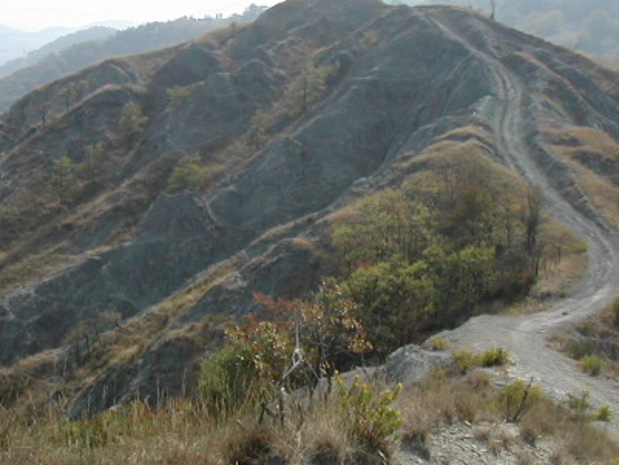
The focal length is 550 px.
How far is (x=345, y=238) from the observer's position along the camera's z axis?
3590 centimetres

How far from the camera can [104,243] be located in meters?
63.2

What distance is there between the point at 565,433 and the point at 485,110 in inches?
2365

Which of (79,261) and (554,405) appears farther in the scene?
(79,261)

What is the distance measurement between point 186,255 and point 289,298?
2548 cm

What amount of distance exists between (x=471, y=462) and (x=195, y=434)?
3.81 meters

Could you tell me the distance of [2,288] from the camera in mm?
58592

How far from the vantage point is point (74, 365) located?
43.8 m

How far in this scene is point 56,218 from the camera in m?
70.0

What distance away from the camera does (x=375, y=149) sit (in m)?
72.7

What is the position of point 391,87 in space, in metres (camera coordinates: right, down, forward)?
(11.31, -20.61, 79.65)

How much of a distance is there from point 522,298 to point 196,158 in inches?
2085

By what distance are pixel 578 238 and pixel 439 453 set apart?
114 ft

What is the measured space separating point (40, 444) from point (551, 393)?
14.1 meters

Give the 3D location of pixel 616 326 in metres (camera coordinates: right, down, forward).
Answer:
(13.22, 4.05, 26.28)

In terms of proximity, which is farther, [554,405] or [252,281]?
[252,281]

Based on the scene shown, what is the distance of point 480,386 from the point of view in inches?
499

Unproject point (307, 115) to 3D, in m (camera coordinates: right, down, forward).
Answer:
(-0.39, -16.93, 79.61)

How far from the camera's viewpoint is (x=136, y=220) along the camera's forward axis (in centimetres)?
6684

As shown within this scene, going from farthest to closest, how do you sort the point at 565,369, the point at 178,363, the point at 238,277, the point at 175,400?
the point at 238,277, the point at 178,363, the point at 565,369, the point at 175,400

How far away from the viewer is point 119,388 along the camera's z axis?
1444 inches

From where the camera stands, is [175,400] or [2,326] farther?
[2,326]

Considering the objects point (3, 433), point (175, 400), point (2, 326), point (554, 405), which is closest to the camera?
point (3, 433)
